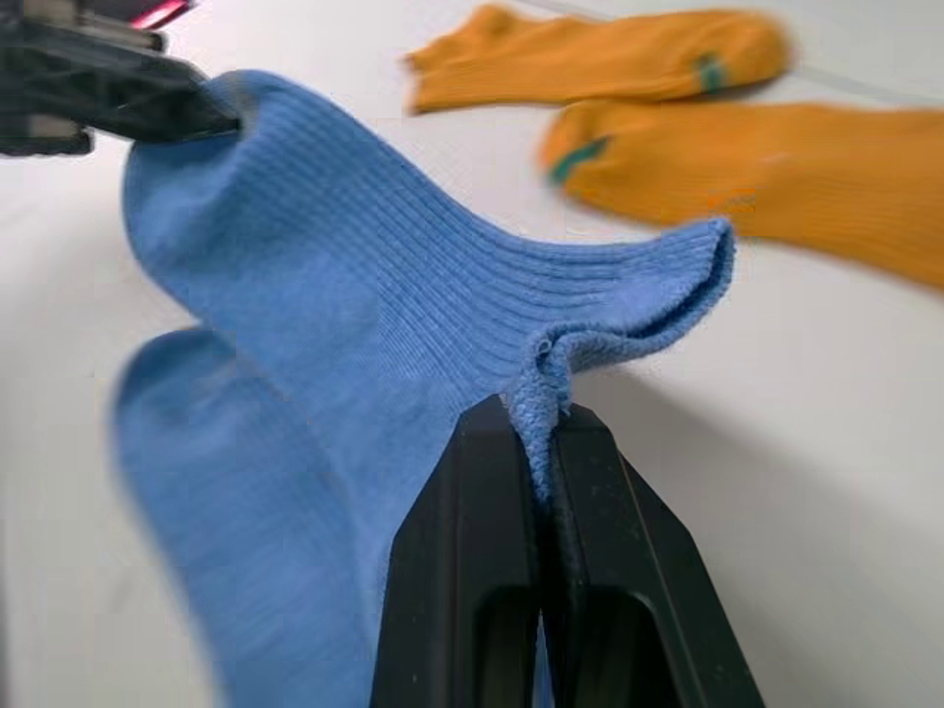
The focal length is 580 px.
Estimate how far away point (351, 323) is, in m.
0.164
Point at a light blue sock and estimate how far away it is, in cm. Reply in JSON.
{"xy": [385, 309], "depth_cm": 15.9}
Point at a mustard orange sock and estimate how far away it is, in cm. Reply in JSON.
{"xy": [503, 58], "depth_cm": 33.1}
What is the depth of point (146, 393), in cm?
23.5
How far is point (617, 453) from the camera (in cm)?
7.1
